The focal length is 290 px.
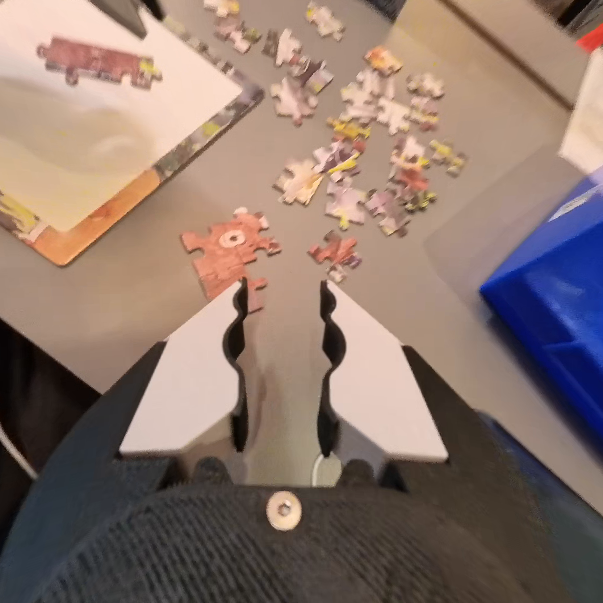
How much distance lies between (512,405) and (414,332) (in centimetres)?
9.7

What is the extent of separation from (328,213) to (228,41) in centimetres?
18.5

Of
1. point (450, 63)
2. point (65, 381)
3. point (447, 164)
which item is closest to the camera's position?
point (65, 381)

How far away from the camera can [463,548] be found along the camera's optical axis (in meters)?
0.046

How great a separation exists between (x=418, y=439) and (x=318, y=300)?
0.151 m

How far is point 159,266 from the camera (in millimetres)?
185

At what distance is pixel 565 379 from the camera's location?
232 millimetres

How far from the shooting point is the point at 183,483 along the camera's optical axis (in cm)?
6.4

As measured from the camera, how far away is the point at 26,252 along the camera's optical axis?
16.2 centimetres

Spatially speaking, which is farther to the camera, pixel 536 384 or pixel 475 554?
pixel 536 384

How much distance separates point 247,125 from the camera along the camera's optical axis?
9.50 inches

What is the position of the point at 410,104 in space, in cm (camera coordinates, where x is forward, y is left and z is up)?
(31.5, -11.1, 20.4)

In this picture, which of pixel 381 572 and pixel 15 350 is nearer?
pixel 381 572

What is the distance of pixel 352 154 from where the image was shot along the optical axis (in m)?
0.266

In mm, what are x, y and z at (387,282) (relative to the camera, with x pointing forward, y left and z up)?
(237, -68, 15)

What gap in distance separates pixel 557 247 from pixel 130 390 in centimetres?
24.3

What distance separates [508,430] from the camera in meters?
0.229

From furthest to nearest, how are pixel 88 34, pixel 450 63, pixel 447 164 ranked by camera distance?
1. pixel 450 63
2. pixel 447 164
3. pixel 88 34

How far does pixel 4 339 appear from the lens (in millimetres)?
159

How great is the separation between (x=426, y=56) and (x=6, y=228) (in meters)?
0.436

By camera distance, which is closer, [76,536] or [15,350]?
[76,536]

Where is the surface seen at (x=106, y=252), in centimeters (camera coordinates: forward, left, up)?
(17.7, 12.3, 3.1)

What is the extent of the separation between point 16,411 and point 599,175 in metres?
0.557
